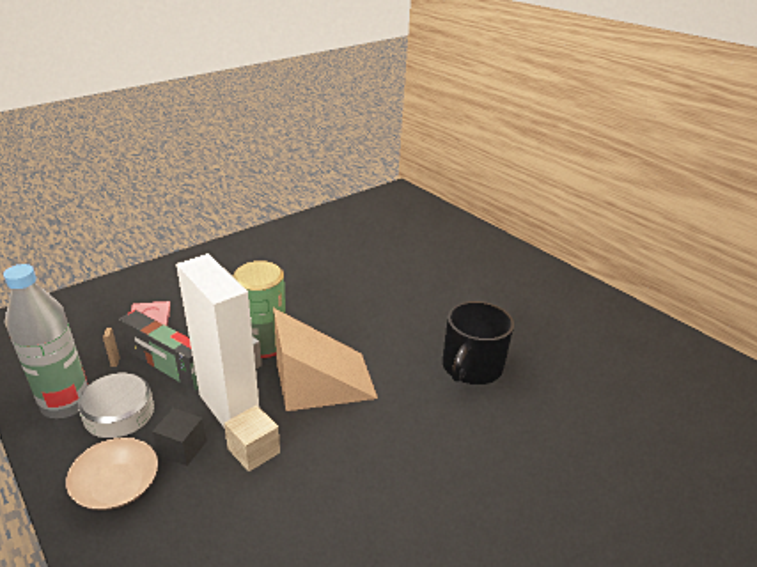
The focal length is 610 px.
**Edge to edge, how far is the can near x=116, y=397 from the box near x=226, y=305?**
0.058 meters

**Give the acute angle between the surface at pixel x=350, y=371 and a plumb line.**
51°

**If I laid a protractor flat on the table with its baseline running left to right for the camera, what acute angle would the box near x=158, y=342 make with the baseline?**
33°

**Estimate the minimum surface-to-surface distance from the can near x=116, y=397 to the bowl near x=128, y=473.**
0.021 meters

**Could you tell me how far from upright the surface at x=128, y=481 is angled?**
89°

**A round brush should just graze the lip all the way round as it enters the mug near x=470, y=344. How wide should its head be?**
0.077 meters

